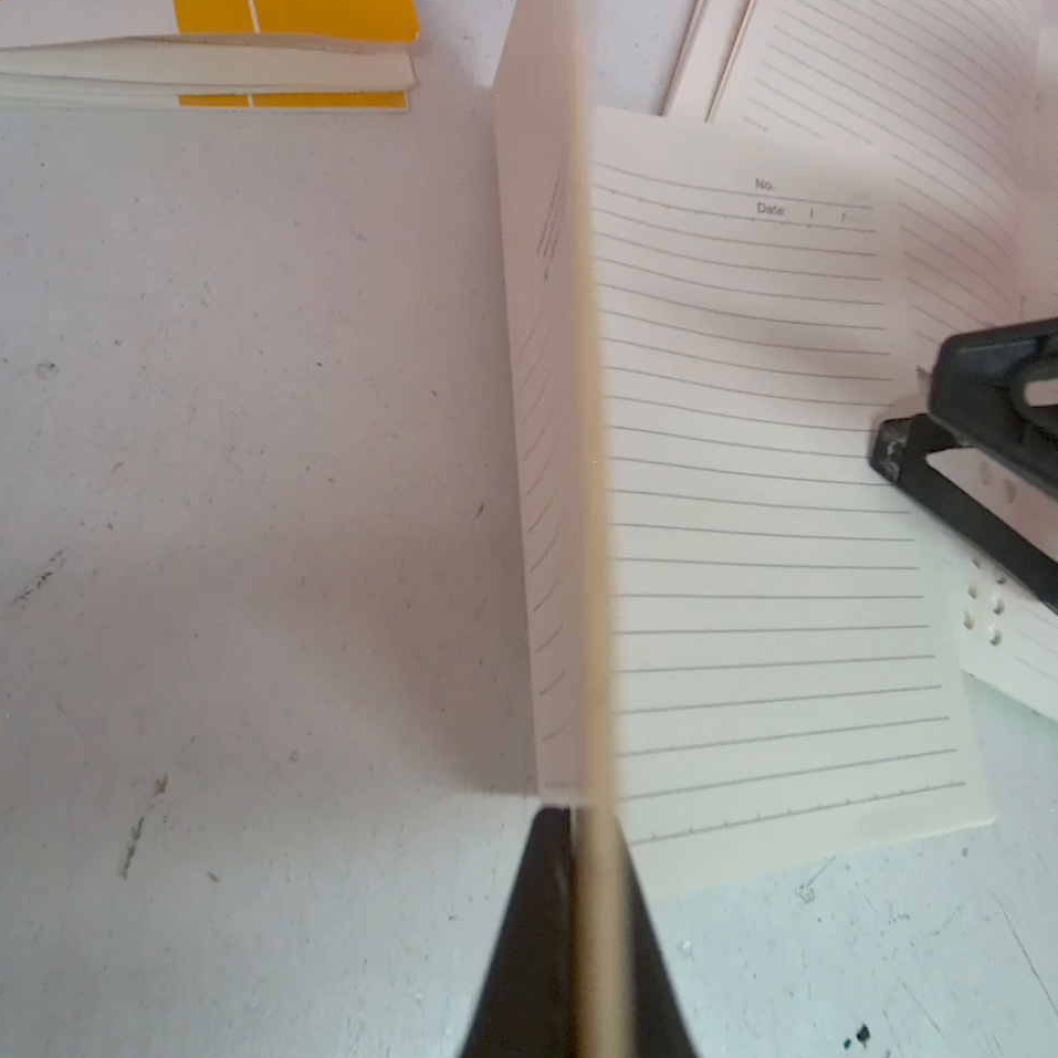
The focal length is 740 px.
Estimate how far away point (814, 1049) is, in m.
0.186
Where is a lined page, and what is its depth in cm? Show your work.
Position in the image: (786, 689)
Edges: (693, 126), (814, 856)
Size in pixels = sqrt((814 - 693)^2 + (856 - 126)^2) = 740 px
Real size: about 21.1 cm
Distance = focal length * real size / size in pixels = 740 * 21.1 / 740 = 21.1 cm
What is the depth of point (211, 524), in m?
0.169
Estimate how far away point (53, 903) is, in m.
0.142
